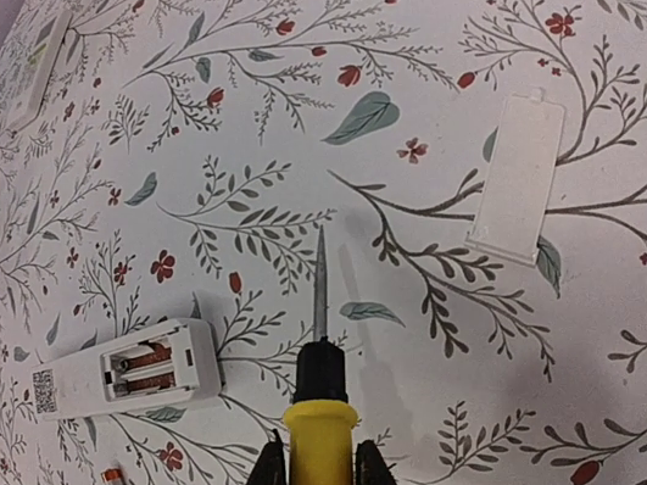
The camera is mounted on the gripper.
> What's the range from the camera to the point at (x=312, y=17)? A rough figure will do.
I'd estimate 8 in.
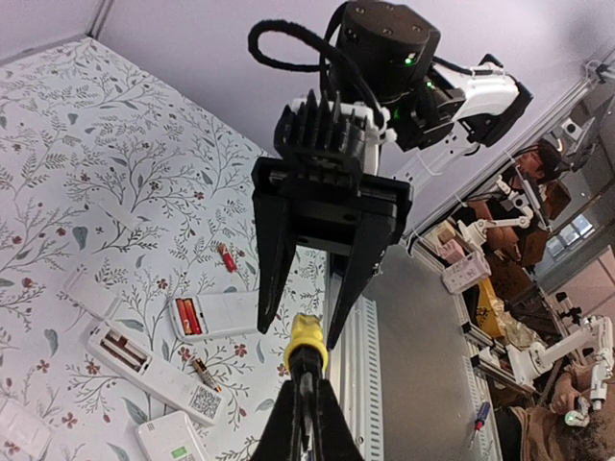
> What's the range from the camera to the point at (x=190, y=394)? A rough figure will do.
I'd estimate 11 in.
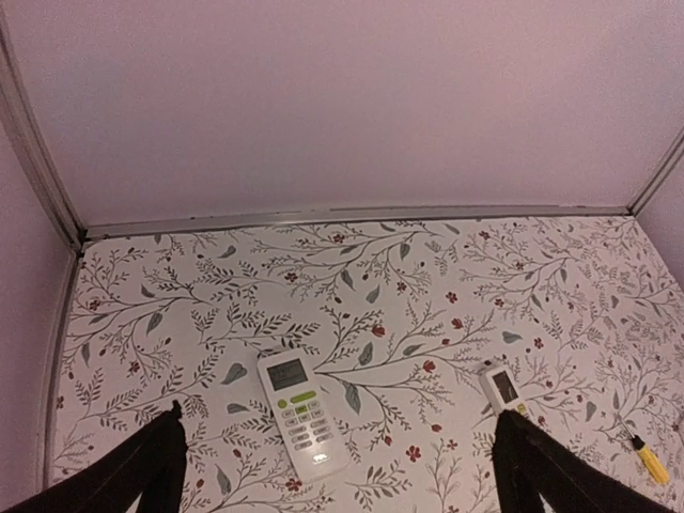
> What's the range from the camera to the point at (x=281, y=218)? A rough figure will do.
I'd estimate 20 in.
